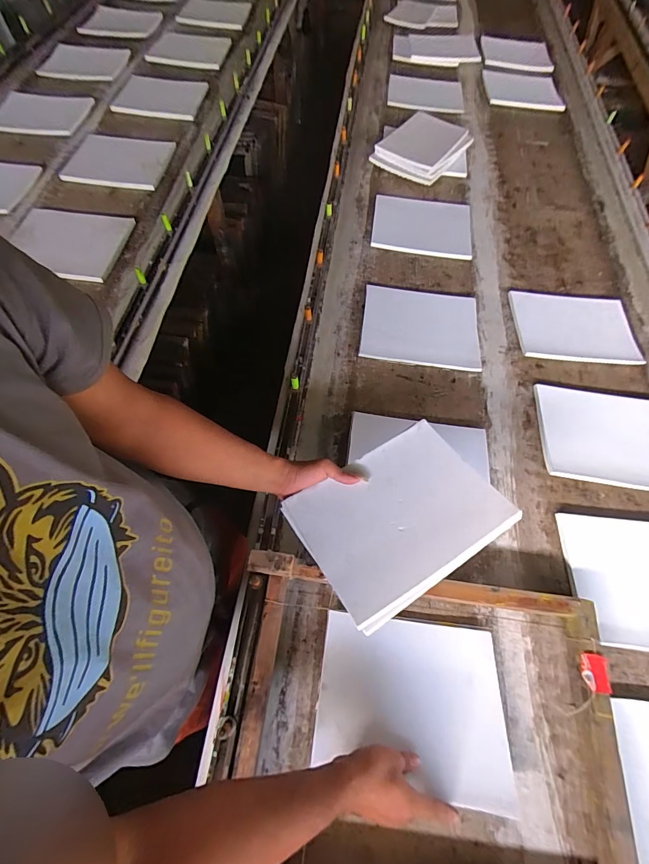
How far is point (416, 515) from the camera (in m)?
0.567
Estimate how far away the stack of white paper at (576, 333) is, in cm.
94.7
